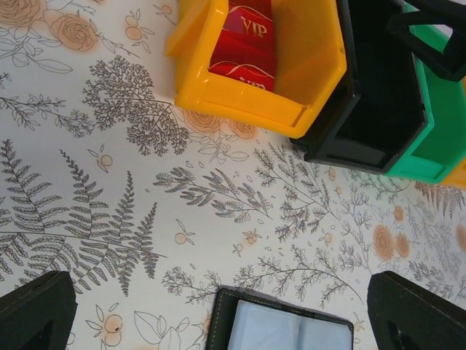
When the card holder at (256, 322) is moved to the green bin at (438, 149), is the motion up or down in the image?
up
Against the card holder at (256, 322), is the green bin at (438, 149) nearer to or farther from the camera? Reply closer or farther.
farther
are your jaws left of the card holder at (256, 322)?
yes
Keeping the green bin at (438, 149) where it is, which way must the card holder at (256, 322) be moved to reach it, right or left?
right
